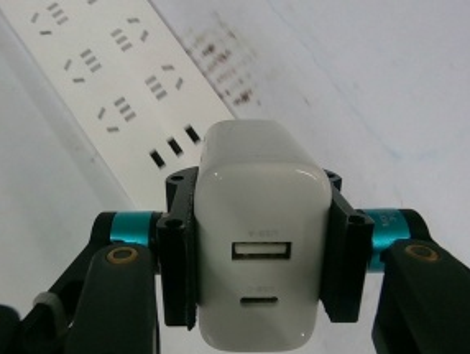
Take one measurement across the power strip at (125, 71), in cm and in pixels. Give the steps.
True span ≈ 8.4 cm
Opposite edges: (71, 110), (173, 38)
Apparent span = √((173 - 71)² + (110 - 38)²) = 125 px
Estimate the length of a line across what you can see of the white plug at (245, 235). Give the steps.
True span ≈ 3.1 cm
Opposite edges: (198, 235), (322, 235)
Apparent span = 322 - 198 = 124 px
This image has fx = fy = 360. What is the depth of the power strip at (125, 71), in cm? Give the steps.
Depth = focal length · true span / apparent span = 360 · 8.4 / 125 = 24.2 cm
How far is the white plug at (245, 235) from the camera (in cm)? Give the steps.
Depth = focal length · true span / apparent span = 360 · 3.1 / 124 = 9.0 cm
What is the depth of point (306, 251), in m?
0.088
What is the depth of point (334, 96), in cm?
26.6
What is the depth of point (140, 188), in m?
0.232
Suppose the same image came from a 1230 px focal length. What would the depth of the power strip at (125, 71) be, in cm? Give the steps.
Depth = focal length · true span / apparent span = 1230 · 8.4 / 125 = 82.7 cm
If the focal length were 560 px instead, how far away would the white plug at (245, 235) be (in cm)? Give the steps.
Depth = focal length · true span / apparent span = 560 · 3.1 / 124 = 14.0 cm
